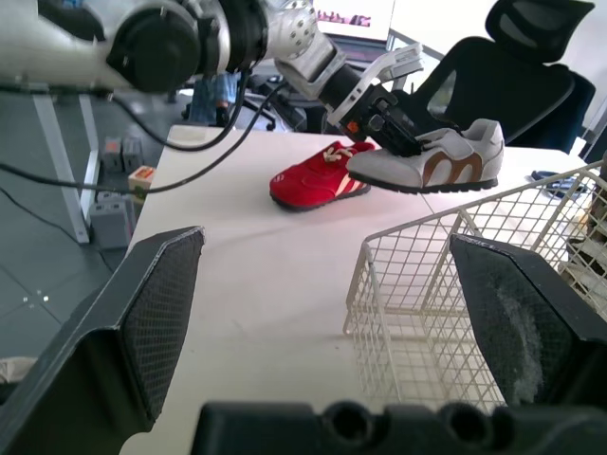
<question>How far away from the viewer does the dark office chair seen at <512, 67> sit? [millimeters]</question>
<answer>Around 1030 mm.</answer>
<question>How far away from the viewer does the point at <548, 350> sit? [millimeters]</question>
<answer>Around 64 mm.</answer>
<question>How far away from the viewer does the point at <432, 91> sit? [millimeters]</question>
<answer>Around 1200 mm.</answer>
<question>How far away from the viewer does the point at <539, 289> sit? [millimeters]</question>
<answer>Around 66 mm.</answer>
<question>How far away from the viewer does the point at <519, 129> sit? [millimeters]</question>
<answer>Around 934 mm.</answer>
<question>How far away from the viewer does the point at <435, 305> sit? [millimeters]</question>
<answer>Around 336 mm.</answer>
